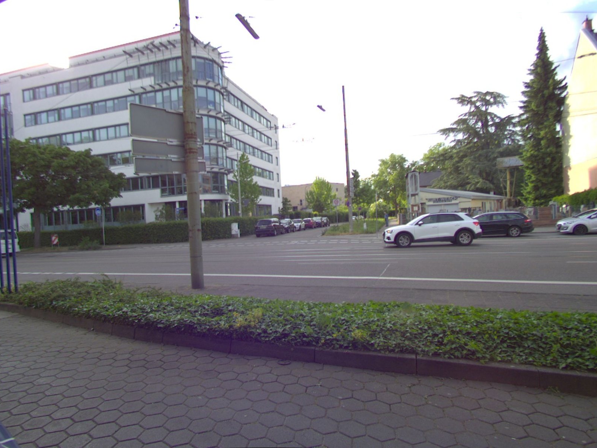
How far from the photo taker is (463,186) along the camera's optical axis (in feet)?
266

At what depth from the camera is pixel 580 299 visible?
270 inches

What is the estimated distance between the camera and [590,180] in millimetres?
33668

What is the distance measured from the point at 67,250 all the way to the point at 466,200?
39.5 m

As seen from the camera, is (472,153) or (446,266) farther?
(472,153)

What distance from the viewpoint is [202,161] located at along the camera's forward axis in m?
9.64

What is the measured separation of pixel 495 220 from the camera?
1744 cm

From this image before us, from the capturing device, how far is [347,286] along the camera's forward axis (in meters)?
9.56

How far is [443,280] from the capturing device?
31.6 ft

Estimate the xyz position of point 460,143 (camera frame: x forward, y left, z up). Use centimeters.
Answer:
(7908, -3319, 1615)

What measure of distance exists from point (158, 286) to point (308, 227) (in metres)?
40.9

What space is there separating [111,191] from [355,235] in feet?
66.6

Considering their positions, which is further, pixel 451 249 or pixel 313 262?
pixel 451 249

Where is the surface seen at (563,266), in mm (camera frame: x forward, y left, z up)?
(10829, -7278, -1132)

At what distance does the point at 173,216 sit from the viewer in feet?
123

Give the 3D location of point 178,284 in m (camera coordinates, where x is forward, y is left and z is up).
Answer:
(10.35, 3.40, -1.68)

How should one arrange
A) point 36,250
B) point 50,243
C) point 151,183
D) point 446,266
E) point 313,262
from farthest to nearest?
1. point 151,183
2. point 50,243
3. point 36,250
4. point 313,262
5. point 446,266

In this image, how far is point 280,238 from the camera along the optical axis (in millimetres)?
32226

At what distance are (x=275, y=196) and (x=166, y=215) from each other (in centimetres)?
3564

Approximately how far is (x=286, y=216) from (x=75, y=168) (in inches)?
1268

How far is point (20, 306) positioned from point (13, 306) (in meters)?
0.33

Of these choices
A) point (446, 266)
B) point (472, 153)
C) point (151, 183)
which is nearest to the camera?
point (446, 266)
